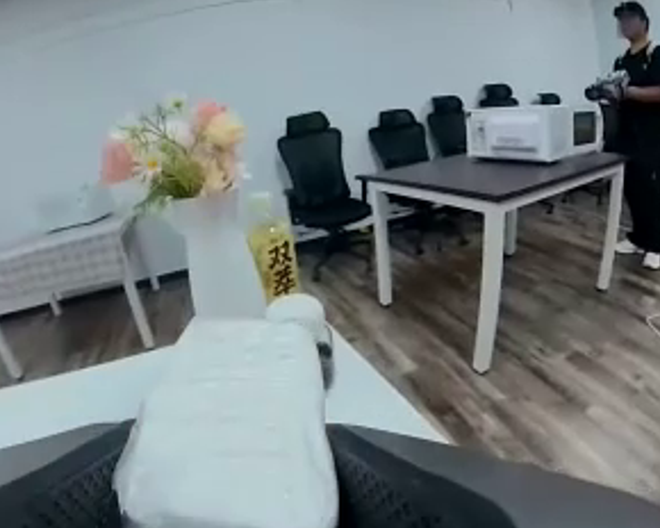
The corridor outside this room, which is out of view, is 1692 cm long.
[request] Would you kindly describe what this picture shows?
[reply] A gripper is at a white plastic-wrapped pack on a white table with a vase of flowers and a yellow-labelled bottle, while a person stands beyond a dark table with a white microwave and a row of black office chairs.
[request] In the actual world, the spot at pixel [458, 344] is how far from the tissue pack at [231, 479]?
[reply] approx. 1.67 meters
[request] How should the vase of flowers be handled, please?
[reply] Grip the vase gently and keep it upright.
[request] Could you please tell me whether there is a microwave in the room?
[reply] Yes, there is.
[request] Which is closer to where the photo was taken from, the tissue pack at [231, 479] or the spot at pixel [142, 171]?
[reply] the tissue pack at [231, 479]
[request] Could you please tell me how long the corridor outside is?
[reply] 1692 cm
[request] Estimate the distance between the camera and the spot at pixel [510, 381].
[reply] approx. 1.33 meters
